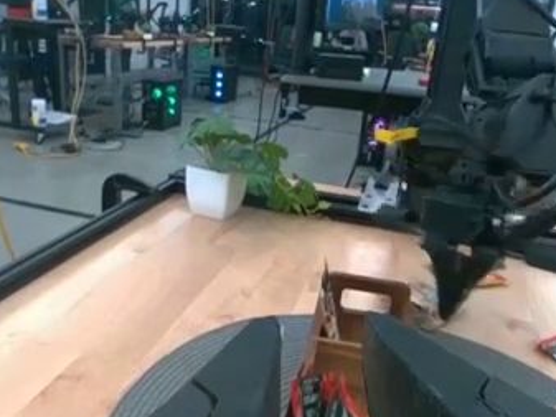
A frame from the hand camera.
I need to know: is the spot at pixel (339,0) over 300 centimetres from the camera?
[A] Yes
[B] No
[B] No
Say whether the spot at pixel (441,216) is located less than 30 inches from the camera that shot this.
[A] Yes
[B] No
[A] Yes
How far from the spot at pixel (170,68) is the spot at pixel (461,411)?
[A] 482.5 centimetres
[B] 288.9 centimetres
[A] 482.5 centimetres
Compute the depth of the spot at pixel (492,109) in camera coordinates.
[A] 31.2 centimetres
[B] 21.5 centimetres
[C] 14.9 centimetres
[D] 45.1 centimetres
[D] 45.1 centimetres
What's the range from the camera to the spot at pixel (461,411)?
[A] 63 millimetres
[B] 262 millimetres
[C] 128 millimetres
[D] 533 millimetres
[A] 63 millimetres
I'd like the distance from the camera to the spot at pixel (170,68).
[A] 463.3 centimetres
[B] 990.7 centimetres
[A] 463.3 centimetres
